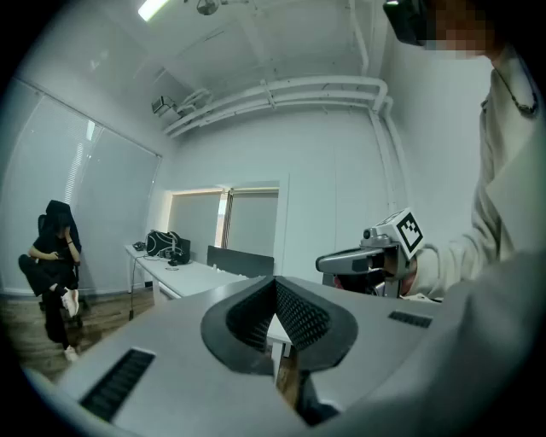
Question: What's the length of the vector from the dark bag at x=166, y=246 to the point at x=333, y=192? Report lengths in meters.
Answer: I'd say 2.11 meters.

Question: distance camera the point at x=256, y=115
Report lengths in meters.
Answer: Close to 1.70 meters.

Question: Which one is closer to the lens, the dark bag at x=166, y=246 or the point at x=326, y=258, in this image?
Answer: The closer one is the point at x=326, y=258.

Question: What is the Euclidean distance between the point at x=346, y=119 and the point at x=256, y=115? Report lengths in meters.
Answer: Around 1.31 meters.

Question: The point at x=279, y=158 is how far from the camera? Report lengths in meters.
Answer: The camera is 1.42 meters from the point at x=279, y=158.

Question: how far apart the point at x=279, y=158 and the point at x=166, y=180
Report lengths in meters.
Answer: About 2.20 meters.

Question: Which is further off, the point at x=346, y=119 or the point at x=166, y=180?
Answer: The point at x=166, y=180, it's more distant.

